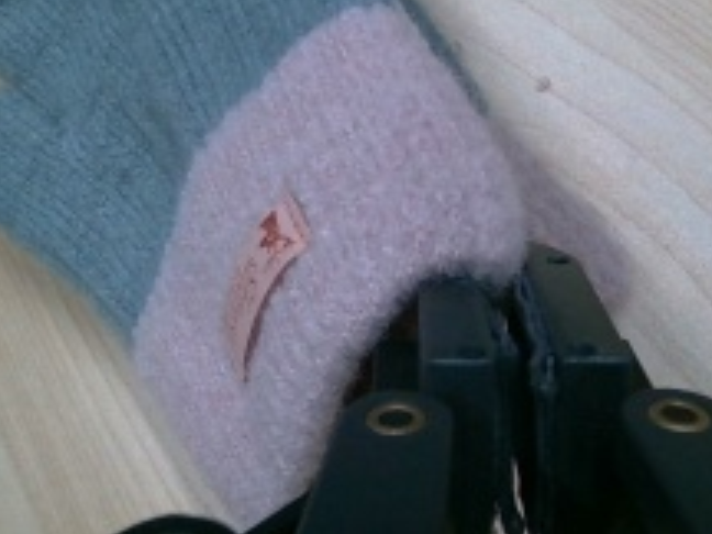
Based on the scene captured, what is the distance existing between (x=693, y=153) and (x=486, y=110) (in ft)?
0.16

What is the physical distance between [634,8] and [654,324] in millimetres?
81

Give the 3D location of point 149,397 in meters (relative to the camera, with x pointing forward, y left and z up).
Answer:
(0.167, 0.046, -0.029)

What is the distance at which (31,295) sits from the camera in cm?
18.3

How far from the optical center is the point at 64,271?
17.1 cm

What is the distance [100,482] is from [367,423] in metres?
0.12

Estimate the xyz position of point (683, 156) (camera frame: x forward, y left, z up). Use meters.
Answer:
(0.157, -0.076, 0.025)

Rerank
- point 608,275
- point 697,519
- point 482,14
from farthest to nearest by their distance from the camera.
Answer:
1. point 482,14
2. point 608,275
3. point 697,519

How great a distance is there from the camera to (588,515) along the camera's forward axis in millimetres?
75

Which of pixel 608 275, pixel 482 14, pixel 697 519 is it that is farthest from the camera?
pixel 482 14

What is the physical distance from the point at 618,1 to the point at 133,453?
0.16 metres

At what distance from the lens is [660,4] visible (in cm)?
17.0

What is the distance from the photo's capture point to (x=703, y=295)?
0.483 ft

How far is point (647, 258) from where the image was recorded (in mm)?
152

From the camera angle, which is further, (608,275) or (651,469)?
(608,275)

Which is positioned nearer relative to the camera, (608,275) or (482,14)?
(608,275)

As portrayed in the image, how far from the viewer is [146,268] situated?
163 mm

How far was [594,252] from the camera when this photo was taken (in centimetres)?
15.6

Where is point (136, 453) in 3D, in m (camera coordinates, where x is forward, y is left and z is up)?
(0.164, 0.048, -0.041)

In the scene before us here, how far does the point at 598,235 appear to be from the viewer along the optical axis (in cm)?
15.6

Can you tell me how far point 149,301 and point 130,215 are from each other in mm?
21
